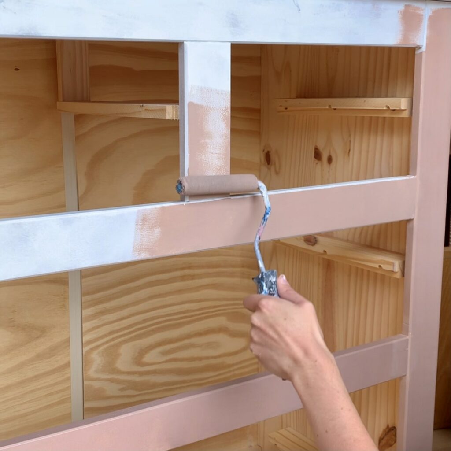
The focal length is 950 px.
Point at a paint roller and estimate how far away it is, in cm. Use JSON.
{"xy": [236, 188], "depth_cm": 111.4}
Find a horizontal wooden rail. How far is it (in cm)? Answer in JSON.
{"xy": [349, 106], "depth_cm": 142.8}
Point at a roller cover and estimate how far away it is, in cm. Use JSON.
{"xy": [217, 184], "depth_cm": 109.6}
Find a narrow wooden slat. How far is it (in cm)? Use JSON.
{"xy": [72, 92], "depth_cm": 142.3}
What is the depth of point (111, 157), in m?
1.522
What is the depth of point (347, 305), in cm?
157.8
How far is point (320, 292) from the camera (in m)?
1.635
